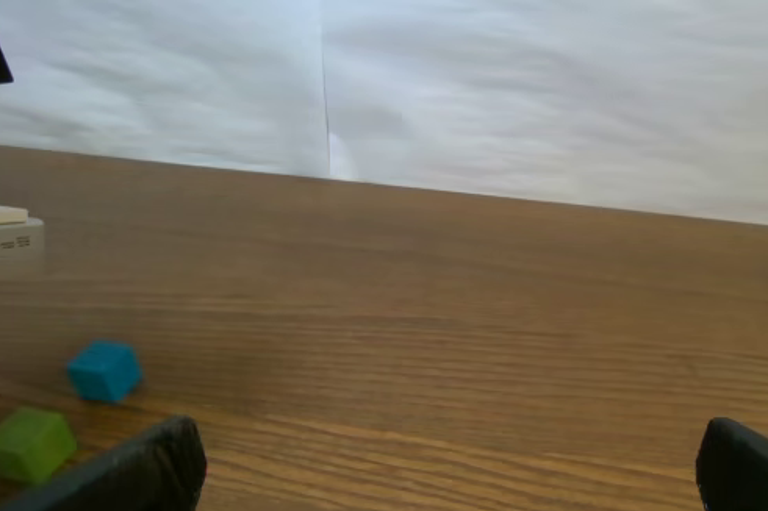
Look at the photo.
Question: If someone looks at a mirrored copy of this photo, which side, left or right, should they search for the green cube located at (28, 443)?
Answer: right

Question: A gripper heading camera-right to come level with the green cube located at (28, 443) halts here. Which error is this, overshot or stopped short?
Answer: overshot

